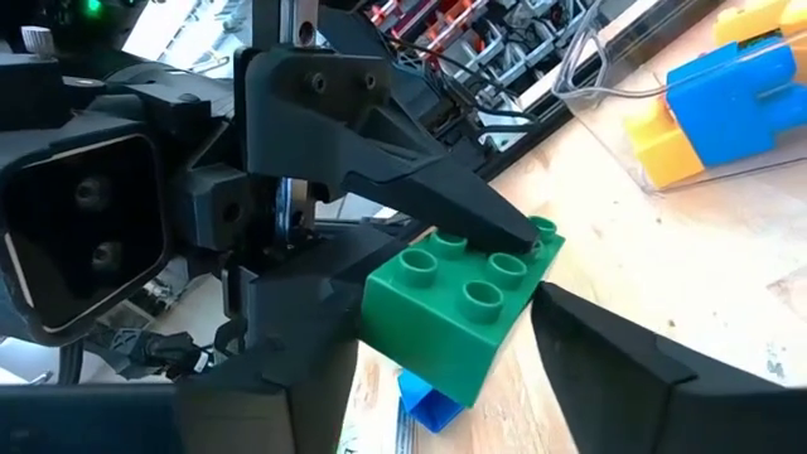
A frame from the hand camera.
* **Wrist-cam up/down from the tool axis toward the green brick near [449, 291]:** up
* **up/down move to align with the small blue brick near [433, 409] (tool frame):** down 16.8cm
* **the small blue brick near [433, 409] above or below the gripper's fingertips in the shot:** below
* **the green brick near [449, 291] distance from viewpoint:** 9.1cm
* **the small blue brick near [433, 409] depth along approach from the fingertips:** 13.1cm
